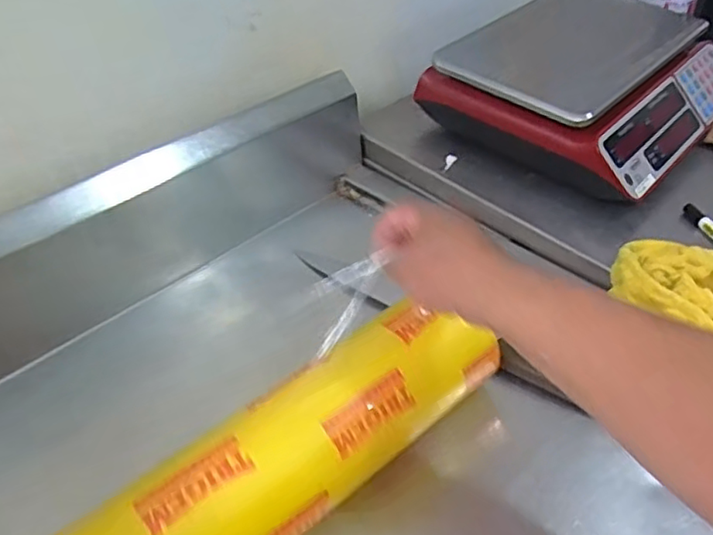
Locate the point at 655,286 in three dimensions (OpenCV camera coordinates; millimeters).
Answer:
(280, 18, 551)

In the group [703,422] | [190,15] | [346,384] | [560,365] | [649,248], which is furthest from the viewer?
[190,15]

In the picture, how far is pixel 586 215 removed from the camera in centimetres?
69.2

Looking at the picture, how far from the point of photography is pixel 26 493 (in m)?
0.59

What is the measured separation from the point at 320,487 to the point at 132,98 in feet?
1.45

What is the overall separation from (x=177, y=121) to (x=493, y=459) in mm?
486

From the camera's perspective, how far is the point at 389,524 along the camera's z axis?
20.23 inches

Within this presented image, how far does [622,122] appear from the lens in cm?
66.5

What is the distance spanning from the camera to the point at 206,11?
67.2 centimetres

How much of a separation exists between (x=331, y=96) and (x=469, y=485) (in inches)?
19.25

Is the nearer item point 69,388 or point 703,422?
point 703,422

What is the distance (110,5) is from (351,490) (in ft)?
1.67

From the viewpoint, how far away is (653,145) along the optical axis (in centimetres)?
69.5

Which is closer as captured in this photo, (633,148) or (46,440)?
(46,440)

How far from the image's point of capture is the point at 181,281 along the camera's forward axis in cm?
75.4

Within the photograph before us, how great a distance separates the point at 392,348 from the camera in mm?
518

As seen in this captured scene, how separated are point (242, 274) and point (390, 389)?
0.32 m

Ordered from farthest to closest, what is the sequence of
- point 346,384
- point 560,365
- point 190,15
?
point 190,15 → point 346,384 → point 560,365

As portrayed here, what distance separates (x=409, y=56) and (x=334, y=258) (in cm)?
36.9

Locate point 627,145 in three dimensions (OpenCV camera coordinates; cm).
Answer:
(30.9, -13.9, 67.0)

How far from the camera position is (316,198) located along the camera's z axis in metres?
0.83

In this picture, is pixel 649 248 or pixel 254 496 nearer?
pixel 254 496

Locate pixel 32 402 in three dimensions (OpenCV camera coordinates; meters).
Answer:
(-0.304, 0.127, 0.622)
